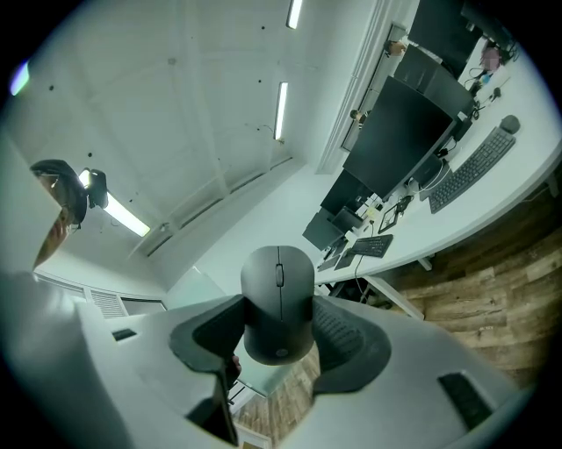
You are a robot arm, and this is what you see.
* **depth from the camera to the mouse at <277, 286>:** 99 mm
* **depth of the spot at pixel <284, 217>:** 2917 mm
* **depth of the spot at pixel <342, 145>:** 3281 mm
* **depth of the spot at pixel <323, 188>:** 3532 mm
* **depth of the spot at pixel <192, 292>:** 1993 mm
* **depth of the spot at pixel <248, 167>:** 3478 mm
